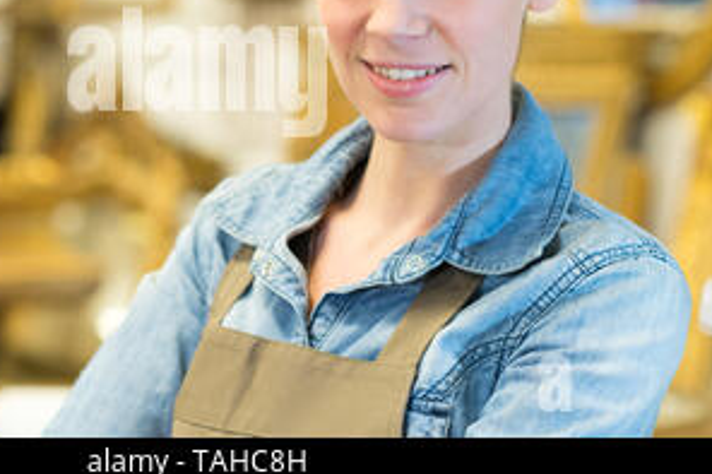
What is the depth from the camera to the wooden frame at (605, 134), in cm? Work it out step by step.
Opposite edges: (613, 62), (614, 209)
True size across the line of sight ≈ 27.8 cm
Apparent size = √((614 − 613)² + (209 − 62)²) = 147 px
Focal length ≈ 1310 px
Distance = focal length × true size ÷ apparent size = 1310 × 27.8 ÷ 147 = 247.7 cm
